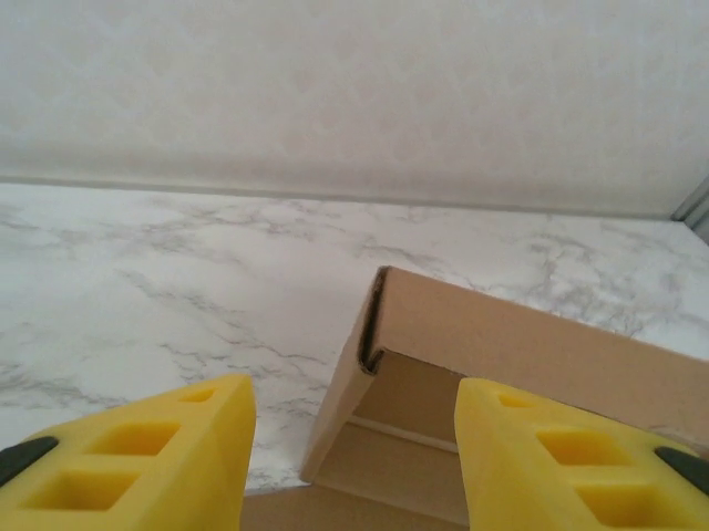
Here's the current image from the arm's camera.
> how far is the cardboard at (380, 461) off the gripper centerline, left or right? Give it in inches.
right: 0.6 in
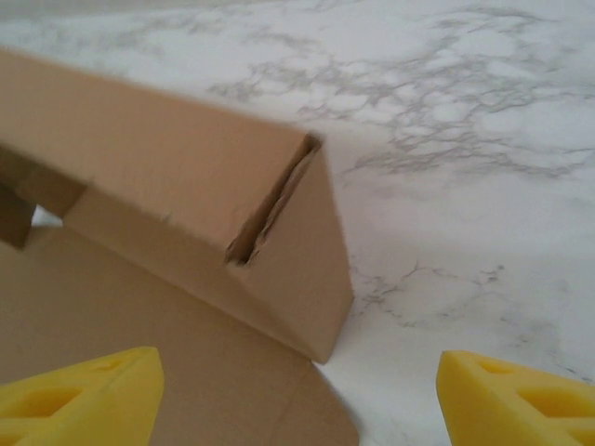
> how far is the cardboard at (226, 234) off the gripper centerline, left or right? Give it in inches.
left: 0.8 in
